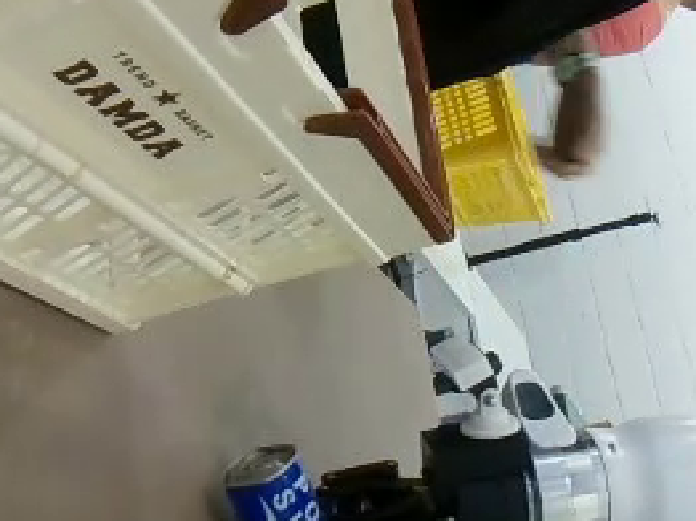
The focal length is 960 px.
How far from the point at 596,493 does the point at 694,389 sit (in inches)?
133.21

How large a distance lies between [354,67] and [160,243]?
16.7cm

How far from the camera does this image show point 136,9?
0.290 metres

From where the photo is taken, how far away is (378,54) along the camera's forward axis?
21.18 inches

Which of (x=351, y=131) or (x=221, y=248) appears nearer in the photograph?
(x=351, y=131)

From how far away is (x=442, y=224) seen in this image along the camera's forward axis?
478 millimetres

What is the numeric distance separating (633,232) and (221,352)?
356.1cm

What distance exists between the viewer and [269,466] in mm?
602

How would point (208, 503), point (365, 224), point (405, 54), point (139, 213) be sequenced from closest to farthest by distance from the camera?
point (139, 213) < point (365, 224) < point (405, 54) < point (208, 503)

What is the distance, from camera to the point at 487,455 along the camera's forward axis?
609 mm

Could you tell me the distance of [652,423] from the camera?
63.3 centimetres

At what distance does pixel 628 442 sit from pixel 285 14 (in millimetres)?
421

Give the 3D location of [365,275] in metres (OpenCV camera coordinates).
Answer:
(0.020, 0.016, 1.111)

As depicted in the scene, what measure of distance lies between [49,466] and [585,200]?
3.862m

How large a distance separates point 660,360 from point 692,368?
0.459ft

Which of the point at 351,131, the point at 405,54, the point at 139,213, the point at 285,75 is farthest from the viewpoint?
the point at 405,54

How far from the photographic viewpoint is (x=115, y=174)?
38.7 centimetres

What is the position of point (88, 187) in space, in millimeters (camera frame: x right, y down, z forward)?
(-105, -32, 385)

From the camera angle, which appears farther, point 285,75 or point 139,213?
point 139,213

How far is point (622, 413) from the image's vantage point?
3.854 meters

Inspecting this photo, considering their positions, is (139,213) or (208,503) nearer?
(139,213)

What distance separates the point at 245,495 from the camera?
594 millimetres

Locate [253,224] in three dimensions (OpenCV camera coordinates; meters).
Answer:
(-0.044, -0.017, 0.447)
